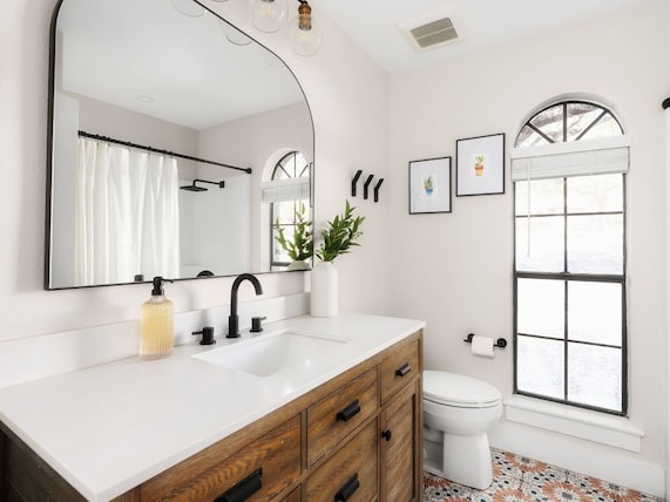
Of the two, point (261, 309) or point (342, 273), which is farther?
point (342, 273)

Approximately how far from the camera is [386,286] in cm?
260

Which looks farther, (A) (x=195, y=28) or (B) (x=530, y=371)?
(B) (x=530, y=371)

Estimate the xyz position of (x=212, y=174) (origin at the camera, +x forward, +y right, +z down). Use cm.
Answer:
(139, -47, -30)

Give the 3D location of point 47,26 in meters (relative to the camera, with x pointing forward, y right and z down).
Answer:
(0.98, -0.78, -0.61)

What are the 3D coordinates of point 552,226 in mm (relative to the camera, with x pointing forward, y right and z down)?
(2152, 1341, -149)

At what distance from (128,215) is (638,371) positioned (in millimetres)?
2506

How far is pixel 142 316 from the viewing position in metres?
1.07

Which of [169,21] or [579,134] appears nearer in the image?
[169,21]

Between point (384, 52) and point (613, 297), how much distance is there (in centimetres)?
206

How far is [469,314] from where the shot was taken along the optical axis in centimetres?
232

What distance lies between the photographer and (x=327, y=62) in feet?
6.66

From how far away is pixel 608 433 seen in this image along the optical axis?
1.89m

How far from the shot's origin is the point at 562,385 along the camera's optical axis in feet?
6.95

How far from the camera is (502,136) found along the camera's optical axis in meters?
2.20

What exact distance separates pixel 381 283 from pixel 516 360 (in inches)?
39.1

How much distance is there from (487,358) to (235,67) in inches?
84.9

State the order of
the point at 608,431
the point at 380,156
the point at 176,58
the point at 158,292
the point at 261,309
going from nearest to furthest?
1. the point at 158,292
2. the point at 176,58
3. the point at 261,309
4. the point at 608,431
5. the point at 380,156

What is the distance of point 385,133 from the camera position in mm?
2626

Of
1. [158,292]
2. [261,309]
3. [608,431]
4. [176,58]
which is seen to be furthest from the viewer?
[608,431]

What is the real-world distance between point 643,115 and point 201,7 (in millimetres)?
2201

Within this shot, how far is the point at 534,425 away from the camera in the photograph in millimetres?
2086

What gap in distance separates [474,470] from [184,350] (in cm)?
162
